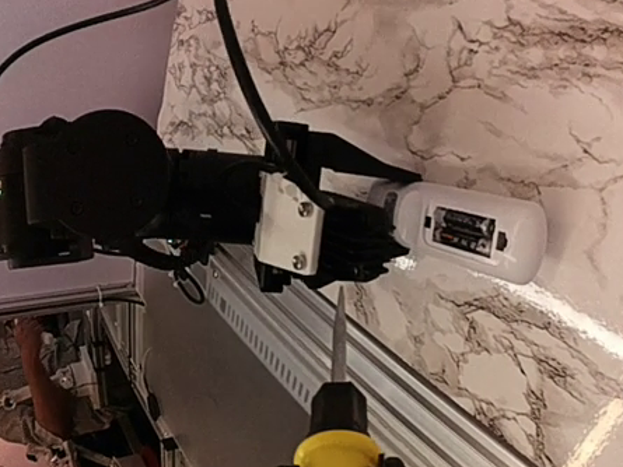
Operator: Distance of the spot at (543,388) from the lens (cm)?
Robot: 26.8 centimetres
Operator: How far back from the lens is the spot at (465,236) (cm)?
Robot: 26.6 centimetres
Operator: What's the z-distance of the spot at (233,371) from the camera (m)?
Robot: 0.597 metres
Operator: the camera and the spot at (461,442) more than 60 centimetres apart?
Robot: no
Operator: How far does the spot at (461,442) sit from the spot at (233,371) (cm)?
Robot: 34.8 centimetres
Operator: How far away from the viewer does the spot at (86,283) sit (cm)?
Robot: 84.8 centimetres
